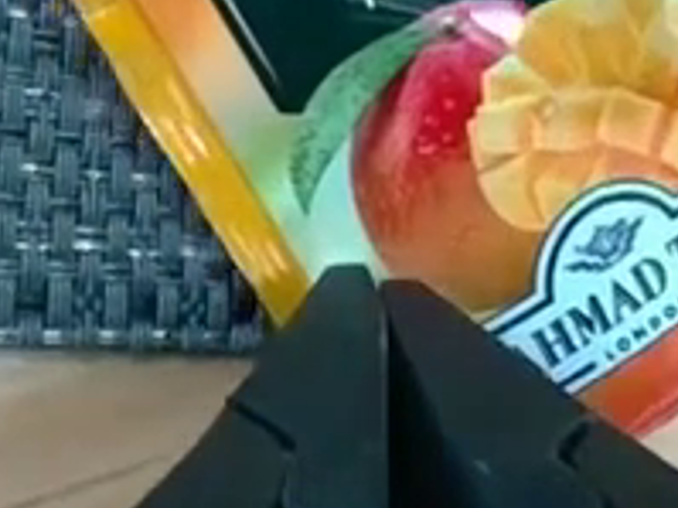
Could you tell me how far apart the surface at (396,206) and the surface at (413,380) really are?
28 millimeters
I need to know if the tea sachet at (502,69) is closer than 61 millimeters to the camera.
no
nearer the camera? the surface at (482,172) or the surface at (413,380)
the surface at (413,380)
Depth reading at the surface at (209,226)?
107 millimeters
